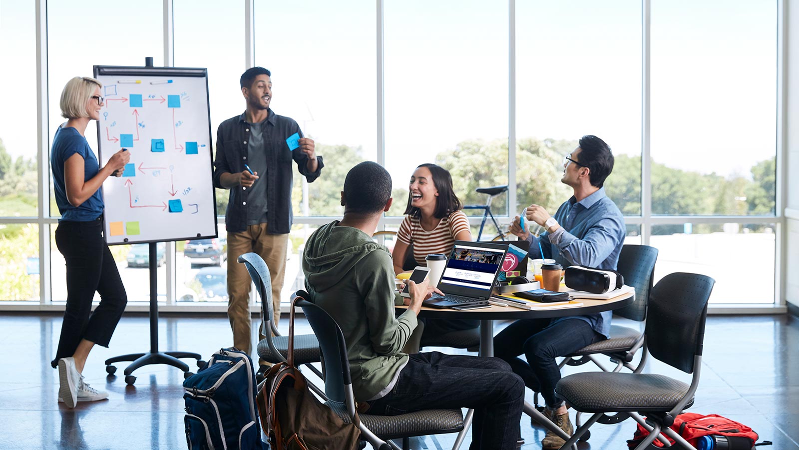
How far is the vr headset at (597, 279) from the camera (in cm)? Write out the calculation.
Endpoints: (564, 277), (623, 284)
True size ≈ 24.0 cm
Apparent size = √((623 - 564)² + (284 - 277)²) = 59 px
Focal length ≈ 710 px
Depth = focal length · true size / apparent size = 710 · 24.0 / 59 = 288.8 cm
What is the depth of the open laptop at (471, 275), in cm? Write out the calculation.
Endpoints: (423, 305), (508, 245)
True size ≈ 40.8 cm
Apparent size = √((508 - 423)² + (305 - 245)²) = 104 px
Depth = focal length · true size / apparent size = 710 · 40.8 / 104 = 278.5 cm
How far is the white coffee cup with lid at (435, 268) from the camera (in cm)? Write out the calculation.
Endpoints: (434, 253), (435, 287)
True size ≈ 14.1 cm
Apparent size = √((435 - 434)² + (287 - 253)²) = 34 px
Depth = focal length · true size / apparent size = 710 · 14.1 / 34 = 294.4 cm
